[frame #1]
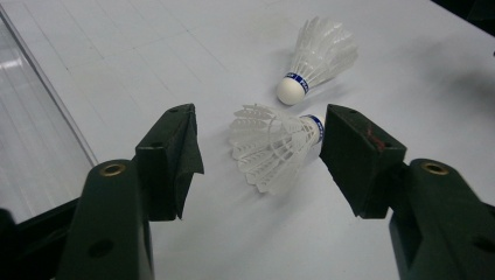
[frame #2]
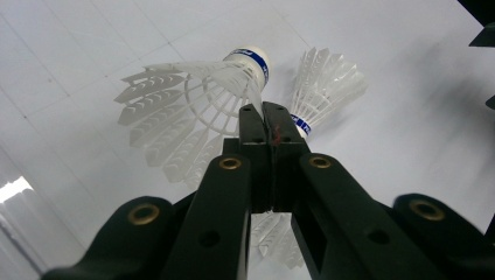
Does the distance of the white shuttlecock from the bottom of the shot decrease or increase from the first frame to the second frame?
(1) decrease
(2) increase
2

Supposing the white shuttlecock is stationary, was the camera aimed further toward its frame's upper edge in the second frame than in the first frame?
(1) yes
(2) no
2

